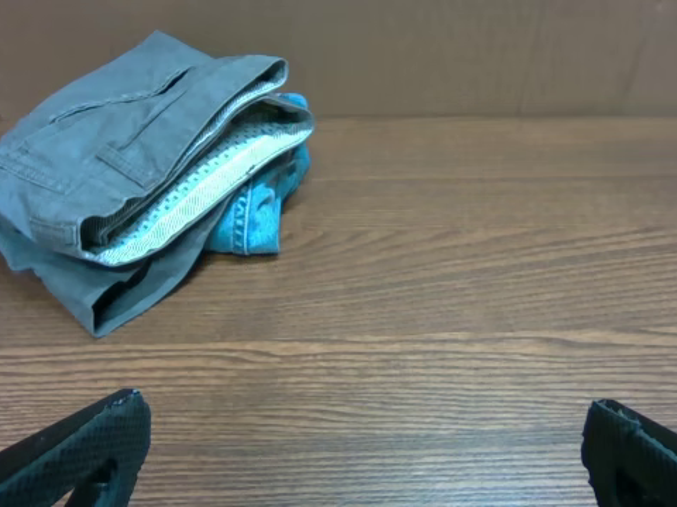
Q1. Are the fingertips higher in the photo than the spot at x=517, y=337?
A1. no

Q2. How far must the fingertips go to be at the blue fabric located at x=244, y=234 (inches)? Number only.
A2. 11.3

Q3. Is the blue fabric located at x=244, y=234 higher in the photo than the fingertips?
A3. yes

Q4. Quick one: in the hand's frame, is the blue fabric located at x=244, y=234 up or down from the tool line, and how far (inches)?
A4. 2.8 down

